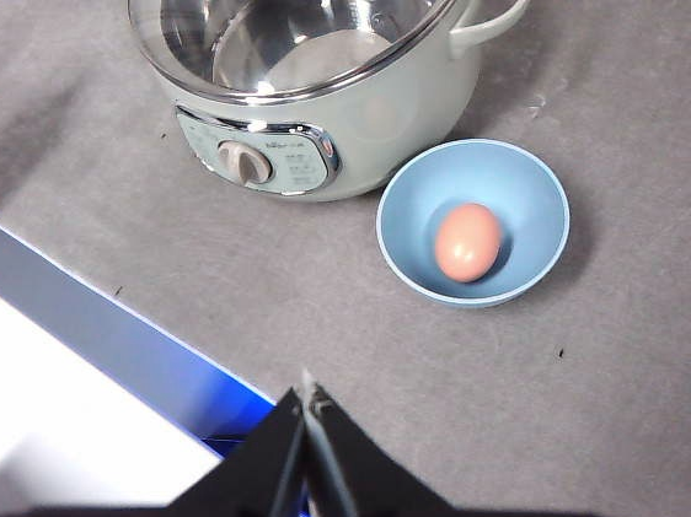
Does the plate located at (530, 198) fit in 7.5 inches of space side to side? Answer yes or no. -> yes
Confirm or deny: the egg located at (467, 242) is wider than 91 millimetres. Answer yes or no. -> no
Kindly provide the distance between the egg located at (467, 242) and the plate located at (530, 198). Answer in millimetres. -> 56 millimetres
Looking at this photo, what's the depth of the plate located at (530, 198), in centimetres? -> 38.3 centimetres
